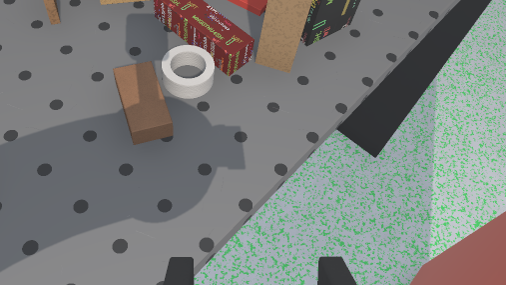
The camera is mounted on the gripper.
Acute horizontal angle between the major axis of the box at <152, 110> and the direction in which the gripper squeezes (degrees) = 71 degrees
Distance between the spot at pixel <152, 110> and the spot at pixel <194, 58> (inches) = 3 inches
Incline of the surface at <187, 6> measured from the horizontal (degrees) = 0 degrees
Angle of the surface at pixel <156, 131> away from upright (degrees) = 1 degree
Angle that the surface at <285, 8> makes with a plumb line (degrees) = 0 degrees
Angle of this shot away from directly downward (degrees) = 33 degrees
